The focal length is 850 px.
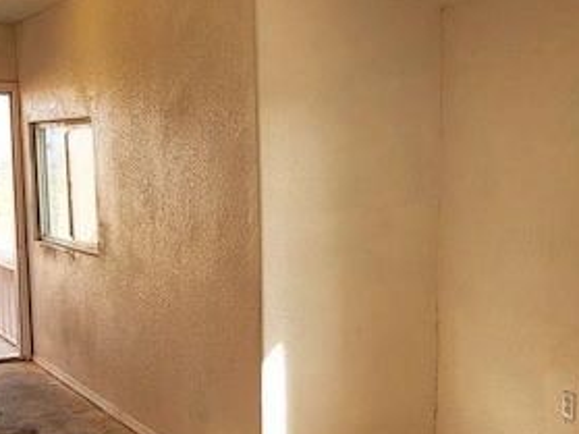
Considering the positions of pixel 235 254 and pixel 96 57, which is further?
pixel 96 57

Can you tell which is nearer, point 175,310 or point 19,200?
point 175,310

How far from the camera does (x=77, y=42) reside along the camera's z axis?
5.40 metres

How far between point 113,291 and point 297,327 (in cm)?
174

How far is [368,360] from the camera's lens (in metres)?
3.85

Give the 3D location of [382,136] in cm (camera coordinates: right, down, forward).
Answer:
(42, -36, 383)

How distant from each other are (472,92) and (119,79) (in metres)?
2.03

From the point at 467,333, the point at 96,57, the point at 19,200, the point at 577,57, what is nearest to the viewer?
the point at 577,57

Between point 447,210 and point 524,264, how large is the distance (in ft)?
1.85

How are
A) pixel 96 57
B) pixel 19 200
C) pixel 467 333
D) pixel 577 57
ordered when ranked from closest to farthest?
pixel 577 57 < pixel 467 333 < pixel 96 57 < pixel 19 200

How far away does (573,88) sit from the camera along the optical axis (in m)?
3.25

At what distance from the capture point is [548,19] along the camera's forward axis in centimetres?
336

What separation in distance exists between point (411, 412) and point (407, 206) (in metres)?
0.99

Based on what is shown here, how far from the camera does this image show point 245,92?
141 inches

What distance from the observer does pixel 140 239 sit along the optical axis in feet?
15.2

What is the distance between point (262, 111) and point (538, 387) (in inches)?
63.4

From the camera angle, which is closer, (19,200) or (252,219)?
(252,219)

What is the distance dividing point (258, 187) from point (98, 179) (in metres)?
1.87

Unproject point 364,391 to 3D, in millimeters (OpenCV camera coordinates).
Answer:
(345, 803, 3855)

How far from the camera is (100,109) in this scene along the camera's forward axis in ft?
16.7

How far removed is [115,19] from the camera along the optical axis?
192 inches

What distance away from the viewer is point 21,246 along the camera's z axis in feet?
21.2

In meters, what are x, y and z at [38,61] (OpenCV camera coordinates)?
(-1.68, -1.04, 6.08)
